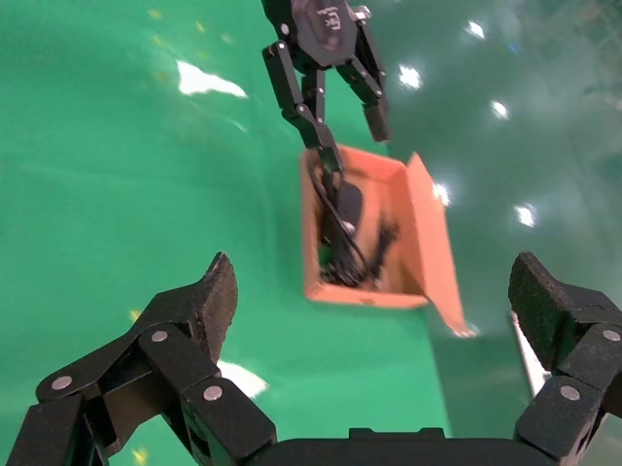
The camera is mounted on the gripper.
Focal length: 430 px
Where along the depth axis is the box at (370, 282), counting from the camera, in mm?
The depth is 543 mm.

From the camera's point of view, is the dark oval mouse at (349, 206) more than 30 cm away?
Yes

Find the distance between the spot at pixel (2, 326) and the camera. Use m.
Maybe 0.367 m.

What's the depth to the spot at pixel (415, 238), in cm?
That's 59.4 cm.

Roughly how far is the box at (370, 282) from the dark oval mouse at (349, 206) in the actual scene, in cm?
The distance is about 10.1 cm.

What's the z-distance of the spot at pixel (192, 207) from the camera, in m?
Estimated at 0.486 m.

